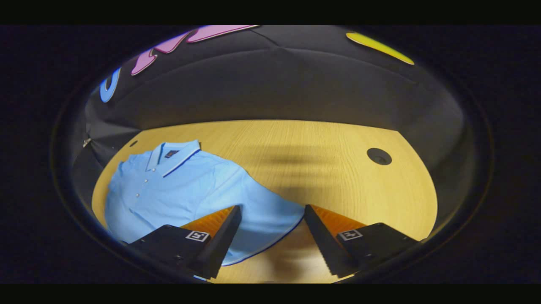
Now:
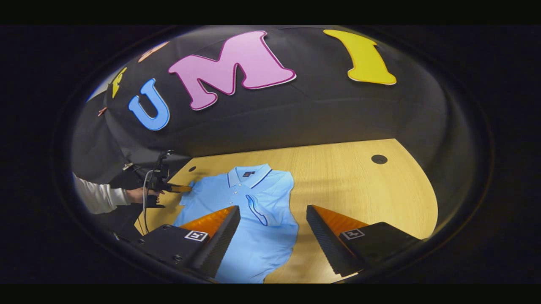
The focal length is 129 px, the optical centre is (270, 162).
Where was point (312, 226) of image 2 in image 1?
on the gripper
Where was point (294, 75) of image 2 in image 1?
out of view
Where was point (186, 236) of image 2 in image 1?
on the gripper
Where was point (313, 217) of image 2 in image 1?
on the gripper
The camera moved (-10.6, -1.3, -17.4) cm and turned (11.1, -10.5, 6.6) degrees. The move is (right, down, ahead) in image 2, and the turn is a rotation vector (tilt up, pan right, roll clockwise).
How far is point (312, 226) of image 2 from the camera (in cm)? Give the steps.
Same point in image 1: it moves with the camera, so can't triangulate
Depth by eye ≈ 11.5 cm
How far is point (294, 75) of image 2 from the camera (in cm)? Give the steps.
Same point in image 1: out of view, so can't triangulate
Depth by eye ≈ 26.4 cm
